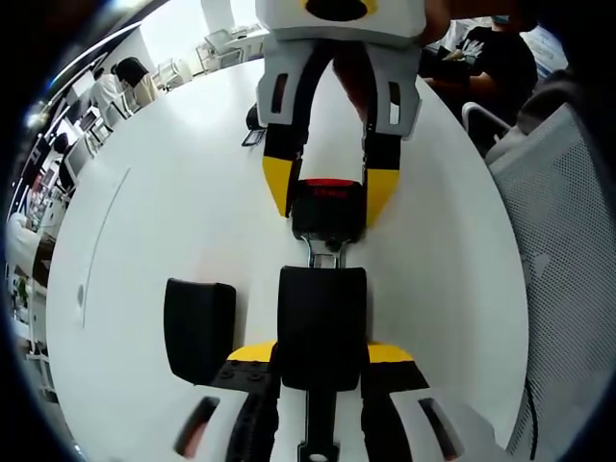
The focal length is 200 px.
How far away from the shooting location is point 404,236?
0.149m

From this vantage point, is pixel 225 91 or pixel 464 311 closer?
pixel 464 311

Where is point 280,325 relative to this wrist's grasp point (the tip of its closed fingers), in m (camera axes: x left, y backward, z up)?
(0.023, 0.015, 0.016)

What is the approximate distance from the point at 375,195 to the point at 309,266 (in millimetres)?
65

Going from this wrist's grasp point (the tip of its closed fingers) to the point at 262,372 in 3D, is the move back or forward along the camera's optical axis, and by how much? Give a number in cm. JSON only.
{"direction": "back", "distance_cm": 4.2}

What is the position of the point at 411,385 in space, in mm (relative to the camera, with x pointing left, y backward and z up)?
(-37, -61, -55)

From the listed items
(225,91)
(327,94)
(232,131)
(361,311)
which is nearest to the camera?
(361,311)

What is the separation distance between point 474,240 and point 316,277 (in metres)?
0.147

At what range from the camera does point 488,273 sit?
130 mm

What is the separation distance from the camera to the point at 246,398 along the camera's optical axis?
0.178 ft

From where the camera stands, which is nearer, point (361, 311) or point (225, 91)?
point (361, 311)

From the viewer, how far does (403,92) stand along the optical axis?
0.286 feet

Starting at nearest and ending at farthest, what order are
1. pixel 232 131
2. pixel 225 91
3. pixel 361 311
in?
pixel 361 311
pixel 232 131
pixel 225 91

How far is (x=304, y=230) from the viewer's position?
0.449ft

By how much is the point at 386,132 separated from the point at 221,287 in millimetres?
141

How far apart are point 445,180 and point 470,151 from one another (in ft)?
0.295

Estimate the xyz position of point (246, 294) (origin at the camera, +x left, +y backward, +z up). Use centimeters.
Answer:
(5.2, -13.8, -3.5)

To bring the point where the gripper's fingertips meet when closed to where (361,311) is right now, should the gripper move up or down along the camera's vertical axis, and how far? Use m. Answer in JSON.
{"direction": "up", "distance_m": 0.025}

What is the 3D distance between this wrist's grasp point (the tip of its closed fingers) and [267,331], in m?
0.040

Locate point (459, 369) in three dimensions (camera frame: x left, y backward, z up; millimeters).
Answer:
(-106, -105, -93)

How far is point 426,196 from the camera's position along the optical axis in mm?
162

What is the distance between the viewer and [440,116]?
218mm

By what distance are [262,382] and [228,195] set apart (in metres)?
0.160

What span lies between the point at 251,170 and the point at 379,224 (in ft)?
0.431

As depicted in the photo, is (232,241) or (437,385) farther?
(232,241)

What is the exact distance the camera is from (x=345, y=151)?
0.612 feet

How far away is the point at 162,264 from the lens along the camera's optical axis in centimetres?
15.2
